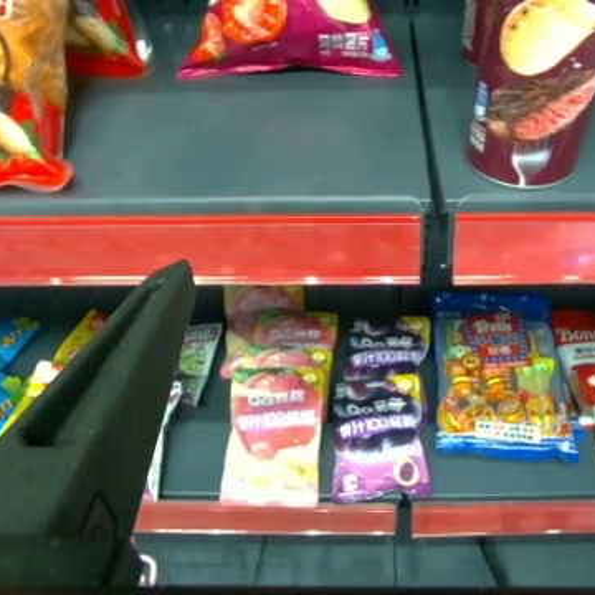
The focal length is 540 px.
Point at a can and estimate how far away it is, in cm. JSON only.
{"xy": [544, 48], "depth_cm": 25.2}
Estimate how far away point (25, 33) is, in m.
0.322
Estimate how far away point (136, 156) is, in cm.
33.4
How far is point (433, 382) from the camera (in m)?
0.688
